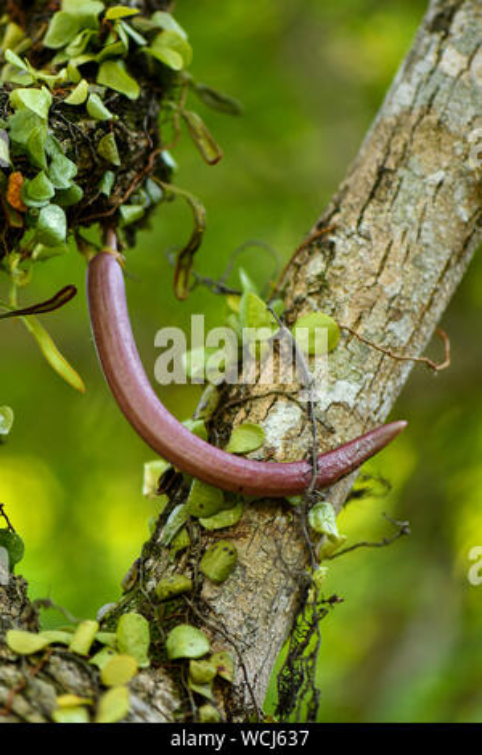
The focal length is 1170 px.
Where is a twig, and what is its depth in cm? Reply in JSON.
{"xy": [408, 359], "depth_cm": 44.2}
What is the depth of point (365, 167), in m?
0.472
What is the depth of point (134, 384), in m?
0.405
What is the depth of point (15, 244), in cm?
42.3
